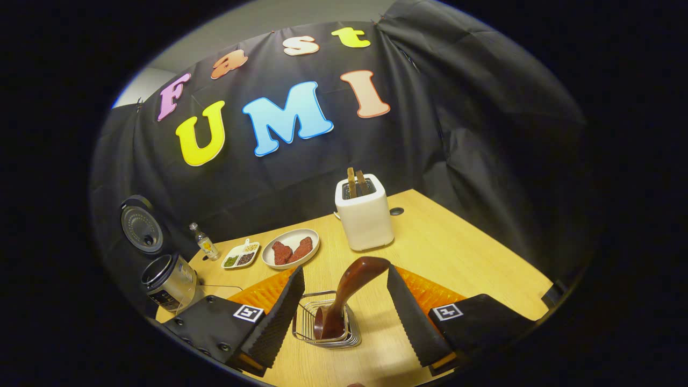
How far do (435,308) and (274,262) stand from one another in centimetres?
51.2

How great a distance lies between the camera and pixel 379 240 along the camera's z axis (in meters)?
0.409

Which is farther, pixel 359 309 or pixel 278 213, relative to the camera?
pixel 278 213

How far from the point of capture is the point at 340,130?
705 millimetres

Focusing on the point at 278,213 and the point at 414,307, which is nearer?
the point at 414,307

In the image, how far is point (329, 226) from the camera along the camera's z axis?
0.627 metres

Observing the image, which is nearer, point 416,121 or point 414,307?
point 414,307

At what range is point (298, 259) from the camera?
0.439m

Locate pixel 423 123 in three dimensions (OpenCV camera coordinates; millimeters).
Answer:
(369, -396, 690)

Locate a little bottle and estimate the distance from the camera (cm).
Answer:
(203, 244), 51.2 cm

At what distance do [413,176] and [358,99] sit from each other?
1.639 feet

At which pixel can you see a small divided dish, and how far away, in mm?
[240, 256], 532 mm

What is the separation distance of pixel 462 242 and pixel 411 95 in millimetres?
764

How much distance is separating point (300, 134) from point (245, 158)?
0.284 meters

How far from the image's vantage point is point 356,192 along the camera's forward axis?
398 millimetres

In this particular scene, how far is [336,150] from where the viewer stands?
2.392 feet

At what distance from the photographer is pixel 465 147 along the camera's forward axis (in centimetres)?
59.4

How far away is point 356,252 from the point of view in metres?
0.432

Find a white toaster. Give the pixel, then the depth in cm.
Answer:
(364, 212), 37.5 cm

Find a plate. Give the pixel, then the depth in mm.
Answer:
(292, 237), 581 mm

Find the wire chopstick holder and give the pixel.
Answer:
(354,336)

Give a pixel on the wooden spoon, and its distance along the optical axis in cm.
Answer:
[344,293], 13.3 cm

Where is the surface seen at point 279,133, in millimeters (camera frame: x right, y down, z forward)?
(-293, -319, 666)
